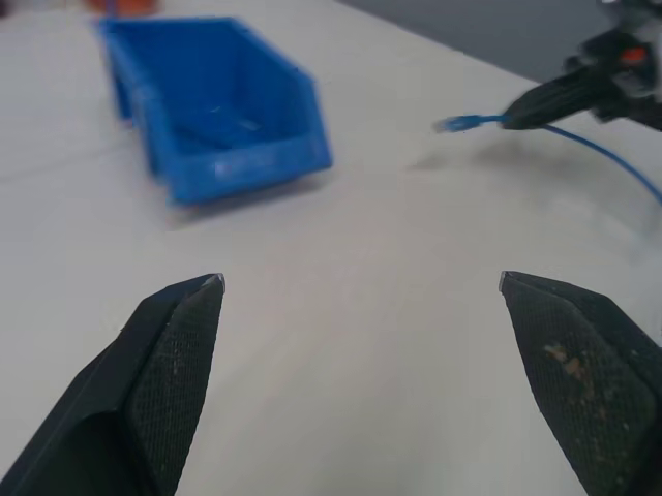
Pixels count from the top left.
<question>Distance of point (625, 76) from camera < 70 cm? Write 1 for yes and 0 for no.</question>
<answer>1</answer>
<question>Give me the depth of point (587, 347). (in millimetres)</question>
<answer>70 mm</answer>
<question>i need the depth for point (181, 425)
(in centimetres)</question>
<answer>7.3 cm</answer>
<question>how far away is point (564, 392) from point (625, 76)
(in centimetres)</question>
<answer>34.4 cm</answer>
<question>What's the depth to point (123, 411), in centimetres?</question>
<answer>5.7 cm</answer>
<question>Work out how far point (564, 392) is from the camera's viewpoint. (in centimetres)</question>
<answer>7.6 cm</answer>
